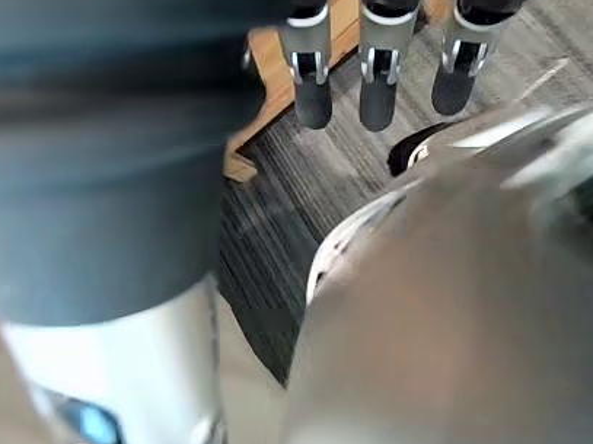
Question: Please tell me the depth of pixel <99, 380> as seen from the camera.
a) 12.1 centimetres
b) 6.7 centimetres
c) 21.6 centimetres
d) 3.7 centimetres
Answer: b)

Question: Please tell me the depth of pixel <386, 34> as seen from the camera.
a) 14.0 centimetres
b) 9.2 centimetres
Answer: a)

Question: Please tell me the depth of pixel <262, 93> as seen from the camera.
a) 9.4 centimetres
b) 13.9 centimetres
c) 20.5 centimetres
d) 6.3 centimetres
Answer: d)

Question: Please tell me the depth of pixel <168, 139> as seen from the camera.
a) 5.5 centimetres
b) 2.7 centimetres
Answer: a)

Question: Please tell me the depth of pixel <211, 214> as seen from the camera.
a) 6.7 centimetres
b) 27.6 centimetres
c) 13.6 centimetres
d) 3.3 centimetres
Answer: a)

